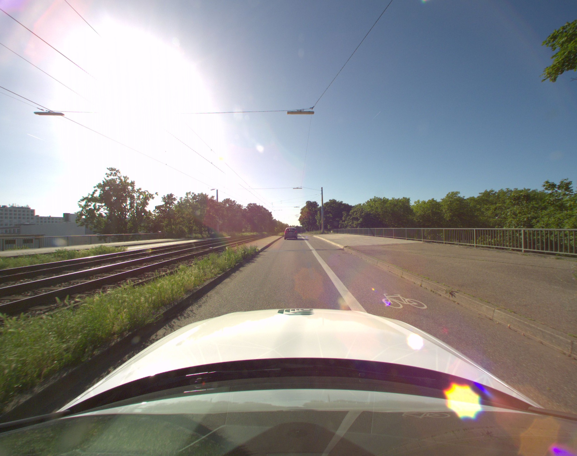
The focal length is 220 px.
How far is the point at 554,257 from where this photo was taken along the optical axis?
7358mm

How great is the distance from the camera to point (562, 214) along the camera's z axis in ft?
27.2

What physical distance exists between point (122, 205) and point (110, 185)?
20.6 feet

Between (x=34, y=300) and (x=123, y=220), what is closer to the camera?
(x=34, y=300)

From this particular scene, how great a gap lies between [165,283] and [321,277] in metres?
4.05

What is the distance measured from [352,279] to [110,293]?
5.60m

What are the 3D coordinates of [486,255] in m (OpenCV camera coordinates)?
(7.60, 1.12, 8.45)

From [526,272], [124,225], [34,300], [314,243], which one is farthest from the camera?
[124,225]

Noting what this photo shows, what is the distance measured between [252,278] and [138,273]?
331cm

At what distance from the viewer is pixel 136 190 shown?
5955 cm

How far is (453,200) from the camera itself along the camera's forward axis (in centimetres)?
5817

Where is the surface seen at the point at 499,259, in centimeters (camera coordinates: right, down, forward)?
(707, 112, 737)

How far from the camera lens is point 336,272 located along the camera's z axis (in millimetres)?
7091

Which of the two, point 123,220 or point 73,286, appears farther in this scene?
point 123,220

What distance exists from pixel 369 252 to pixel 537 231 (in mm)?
6747

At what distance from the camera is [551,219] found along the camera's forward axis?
851cm

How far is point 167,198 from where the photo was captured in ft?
167

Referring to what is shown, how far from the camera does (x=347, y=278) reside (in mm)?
6392

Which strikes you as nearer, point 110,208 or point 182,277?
point 182,277

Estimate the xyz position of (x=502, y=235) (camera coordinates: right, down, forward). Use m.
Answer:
(9.50, 0.37, 9.75)

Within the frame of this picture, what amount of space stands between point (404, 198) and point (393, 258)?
58.6 meters

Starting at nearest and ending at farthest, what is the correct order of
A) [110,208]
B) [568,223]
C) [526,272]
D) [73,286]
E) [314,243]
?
[73,286], [526,272], [568,223], [314,243], [110,208]

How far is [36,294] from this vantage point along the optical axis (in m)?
4.59
